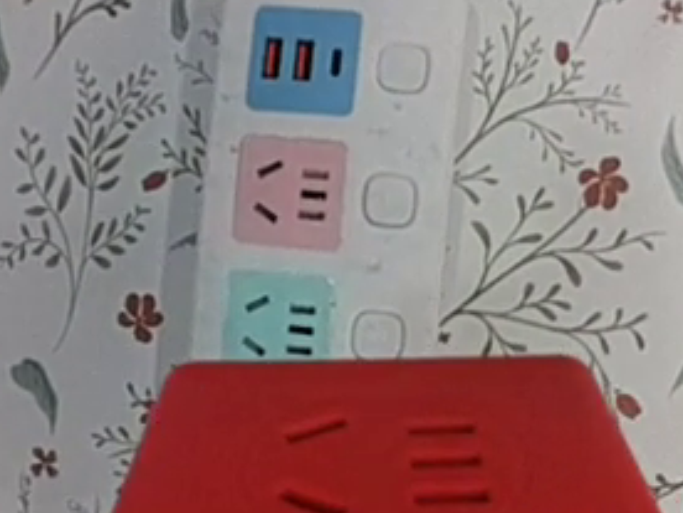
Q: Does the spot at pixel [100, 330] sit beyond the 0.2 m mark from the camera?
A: yes
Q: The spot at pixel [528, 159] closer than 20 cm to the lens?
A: no
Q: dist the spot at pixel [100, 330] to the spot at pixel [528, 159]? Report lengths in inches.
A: About 6.4 in.
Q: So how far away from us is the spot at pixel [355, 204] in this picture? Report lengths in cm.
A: Its depth is about 25.8 cm.
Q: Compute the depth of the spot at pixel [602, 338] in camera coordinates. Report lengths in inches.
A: 11.1 in or so.
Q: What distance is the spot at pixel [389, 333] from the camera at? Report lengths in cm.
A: Maybe 25.7 cm.
